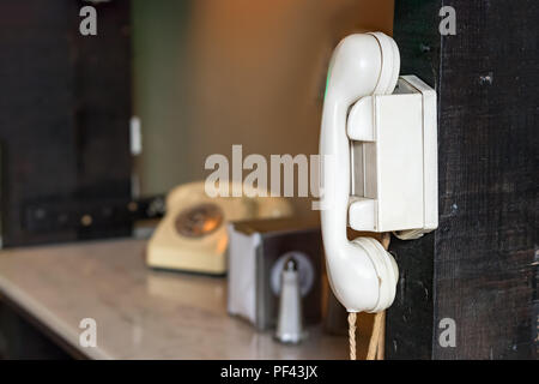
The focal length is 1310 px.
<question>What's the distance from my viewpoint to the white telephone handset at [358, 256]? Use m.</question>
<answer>That's 1.073 m.</answer>
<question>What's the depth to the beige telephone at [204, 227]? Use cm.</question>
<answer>193.1 cm or so.</answer>
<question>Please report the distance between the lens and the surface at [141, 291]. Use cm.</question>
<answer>178.7 cm.</answer>
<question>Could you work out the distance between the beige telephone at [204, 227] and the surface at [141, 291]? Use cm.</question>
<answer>My estimate is 18.3 cm.</answer>
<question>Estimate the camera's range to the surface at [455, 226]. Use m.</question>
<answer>Close to 1.067 m.</answer>
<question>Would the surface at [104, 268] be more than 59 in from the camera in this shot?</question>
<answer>Yes.</answer>
